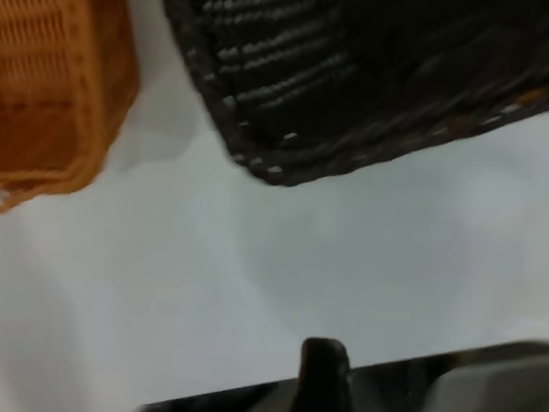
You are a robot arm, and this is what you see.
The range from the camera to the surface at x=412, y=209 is 394 millimetres.
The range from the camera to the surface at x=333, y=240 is 429 millimetres.
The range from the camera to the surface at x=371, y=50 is 378 millimetres.
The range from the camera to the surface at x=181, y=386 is 541 millimetres.
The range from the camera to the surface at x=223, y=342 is 505 millimetres.
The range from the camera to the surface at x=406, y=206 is 396 millimetres.
